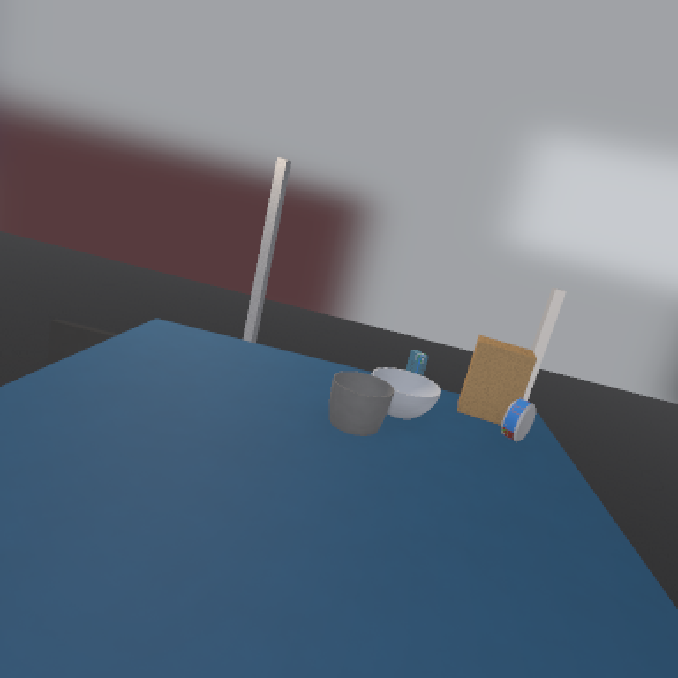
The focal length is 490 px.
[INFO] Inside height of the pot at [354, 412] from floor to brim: 7.3 cm
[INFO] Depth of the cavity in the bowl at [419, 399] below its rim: 6.2 cm
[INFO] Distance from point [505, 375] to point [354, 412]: 38.1 cm
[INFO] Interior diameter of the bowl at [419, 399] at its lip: 13.7 cm
